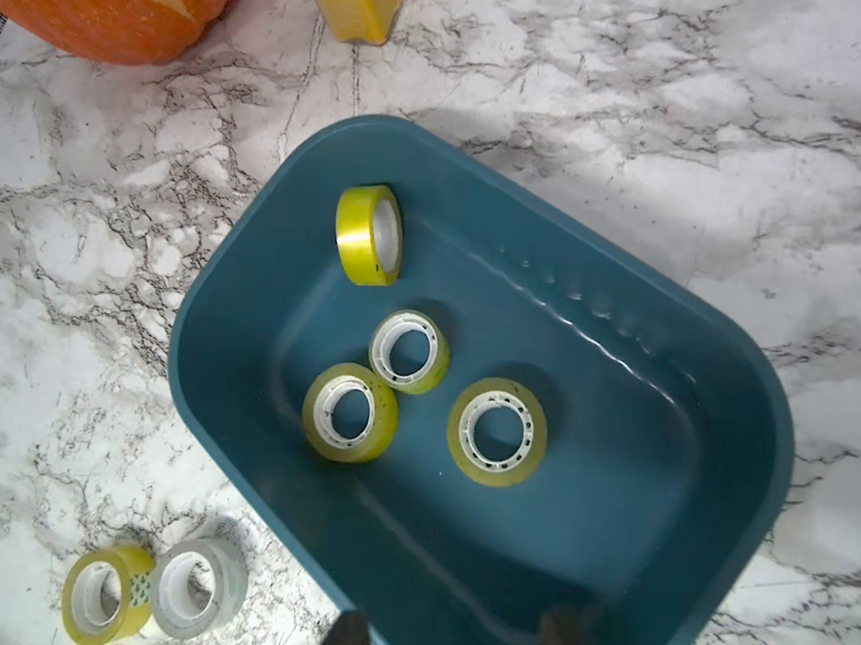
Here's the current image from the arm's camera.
the storage box length estimate	248 mm
the storage box width (real)	165 mm
the storage box depth from viewpoint	220 mm
